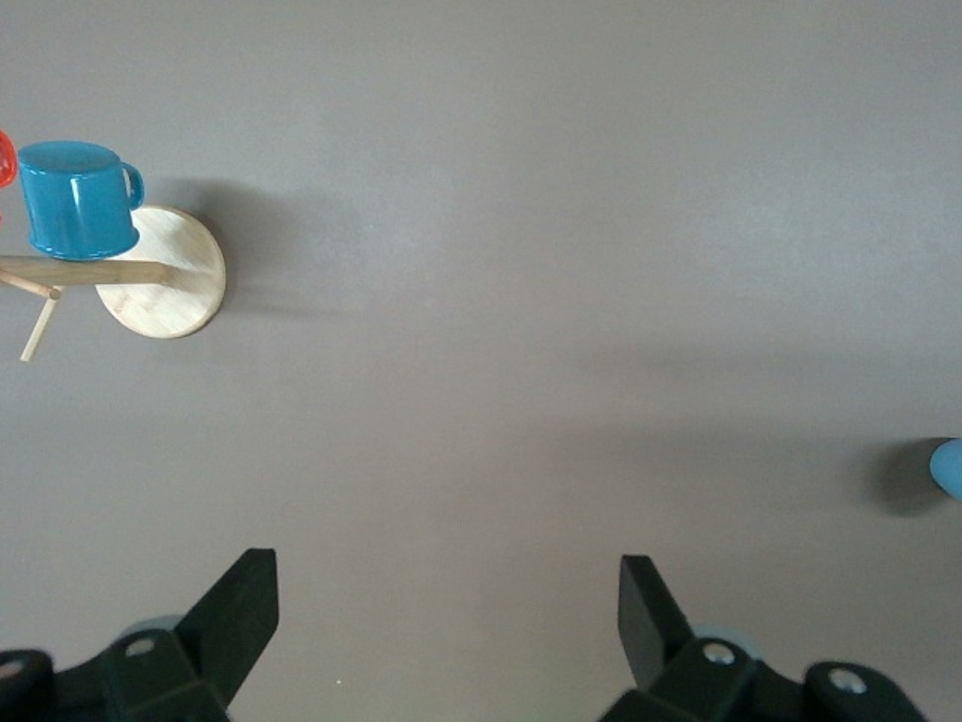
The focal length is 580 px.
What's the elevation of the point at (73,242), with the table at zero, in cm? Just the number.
15.1

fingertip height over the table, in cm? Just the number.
43.7

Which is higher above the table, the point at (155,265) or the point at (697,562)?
point at (155,265)

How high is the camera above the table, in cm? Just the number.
58.9

